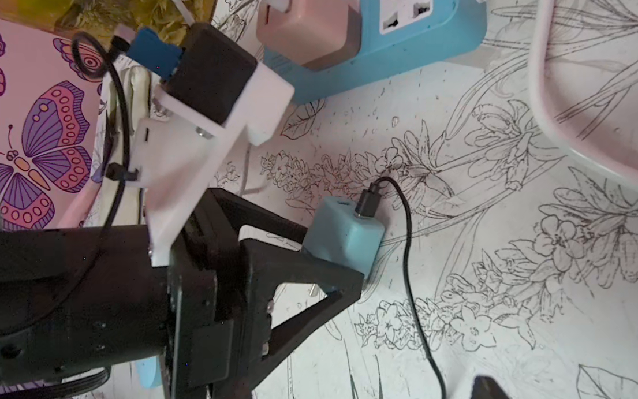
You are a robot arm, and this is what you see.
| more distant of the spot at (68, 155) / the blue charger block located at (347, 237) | the spot at (68, 155) |
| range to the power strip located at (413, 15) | 19.7cm |
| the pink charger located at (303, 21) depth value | 19.4cm |
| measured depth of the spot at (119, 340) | 16.6cm |
